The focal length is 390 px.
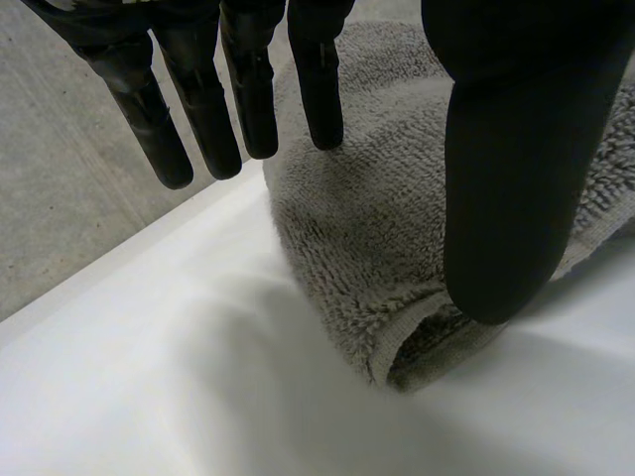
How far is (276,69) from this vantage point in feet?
2.27

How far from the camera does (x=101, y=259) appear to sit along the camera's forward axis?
532 millimetres

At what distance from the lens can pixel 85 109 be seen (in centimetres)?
52.2

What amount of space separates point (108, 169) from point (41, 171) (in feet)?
0.26

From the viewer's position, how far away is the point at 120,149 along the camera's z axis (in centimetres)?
55.0

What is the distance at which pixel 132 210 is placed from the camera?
565 mm

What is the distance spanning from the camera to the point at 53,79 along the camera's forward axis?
0.50m

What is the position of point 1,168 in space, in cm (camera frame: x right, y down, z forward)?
(-38.7, -9.0, 47.2)

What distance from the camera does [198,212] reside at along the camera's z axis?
20.89 inches

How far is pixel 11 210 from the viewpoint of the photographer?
48.0cm

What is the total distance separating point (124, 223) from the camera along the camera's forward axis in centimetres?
55.8

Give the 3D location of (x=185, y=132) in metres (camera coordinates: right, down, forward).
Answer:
(-0.206, -0.169, 0.601)

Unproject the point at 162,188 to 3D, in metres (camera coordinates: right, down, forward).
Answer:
(-0.237, -0.080, 0.589)

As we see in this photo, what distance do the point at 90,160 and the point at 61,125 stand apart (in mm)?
54
